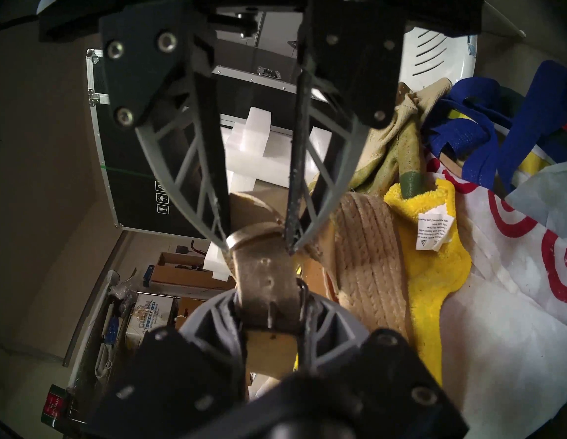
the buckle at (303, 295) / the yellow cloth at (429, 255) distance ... 0.108 metres
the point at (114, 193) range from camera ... 1.272 metres
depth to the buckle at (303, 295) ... 0.101 metres
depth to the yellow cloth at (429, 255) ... 0.158 metres
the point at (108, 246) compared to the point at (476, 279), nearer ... the point at (476, 279)
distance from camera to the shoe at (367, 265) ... 0.144 metres
